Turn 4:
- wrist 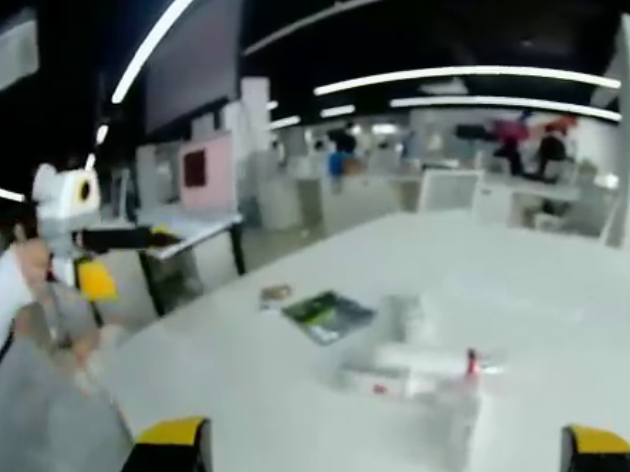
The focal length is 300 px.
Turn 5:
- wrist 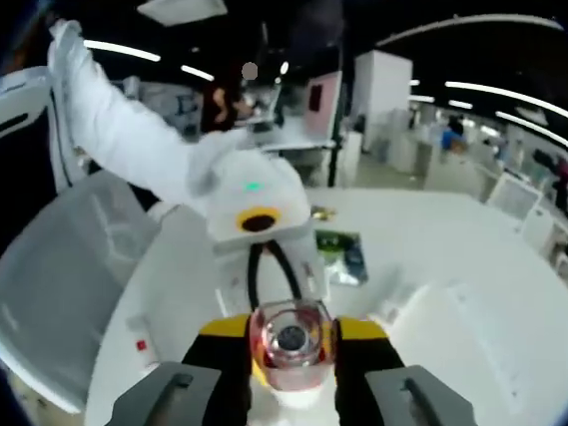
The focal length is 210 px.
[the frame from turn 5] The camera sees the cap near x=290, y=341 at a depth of 8.4 centimetres.
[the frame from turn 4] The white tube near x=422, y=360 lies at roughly 32.2 centimetres from the camera.
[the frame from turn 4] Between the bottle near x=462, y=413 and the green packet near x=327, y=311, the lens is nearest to the bottle.
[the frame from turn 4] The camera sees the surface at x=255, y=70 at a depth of 431.1 centimetres.
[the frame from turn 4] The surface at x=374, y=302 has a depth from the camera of 54.3 centimetres.
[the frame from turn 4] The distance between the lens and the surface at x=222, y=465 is 24.4 centimetres.
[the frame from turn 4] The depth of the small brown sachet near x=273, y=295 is 62.6 centimetres.
